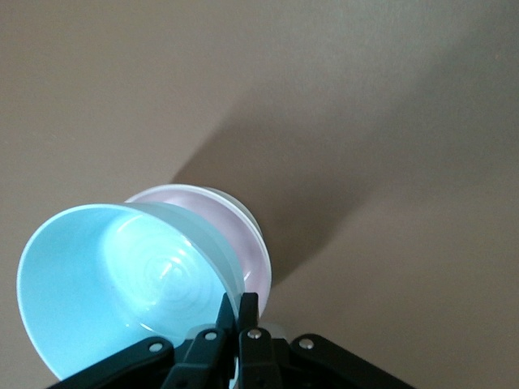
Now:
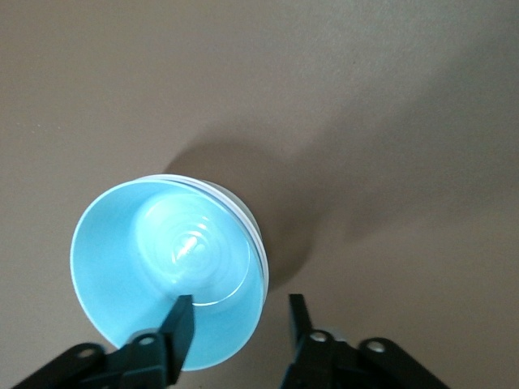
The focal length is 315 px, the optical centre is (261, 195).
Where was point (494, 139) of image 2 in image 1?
[470, 149]
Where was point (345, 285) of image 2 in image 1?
[339, 279]
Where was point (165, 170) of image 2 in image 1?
[172, 178]
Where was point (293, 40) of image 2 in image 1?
[291, 58]
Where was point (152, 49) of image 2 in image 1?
[161, 65]
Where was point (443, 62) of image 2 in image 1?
[425, 80]
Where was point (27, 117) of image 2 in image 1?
[43, 127]
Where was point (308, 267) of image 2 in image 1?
[305, 264]
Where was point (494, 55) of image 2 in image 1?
[469, 75]
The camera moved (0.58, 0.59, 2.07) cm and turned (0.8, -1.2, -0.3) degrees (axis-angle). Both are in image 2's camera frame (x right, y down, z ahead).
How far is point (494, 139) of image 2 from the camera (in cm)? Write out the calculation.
In image 1: (470, 149)
Lens distortion: small
Corrected for the turn = (470, 149) rotated by (-0.8, 1.2, 0.3) degrees = (479, 154)
Disparity in x = 479 − 494 = -15 px
Pixels from centre = 479 − 261 = 218 px
Depth = (focal length × move right − pixels from centre × move ahead) ÷ disparity = (315 × 0.58 − 218 × 2.07) ÷ (-15) = (182.7 − 451.26) ÷ (-15) = -268.56 ÷ (-15) = 17.9 cm
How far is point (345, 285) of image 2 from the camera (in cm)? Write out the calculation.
In image 1: (339, 279)
Lens distortion: small
Corrected for the turn = (339, 279) rotated by (-0.8, 1.2, 0.3) degrees = (346, 285)
Disparity in x = 346 − 345 = 1 px, too small to triangulate
Depth ≈ 21.7 cm
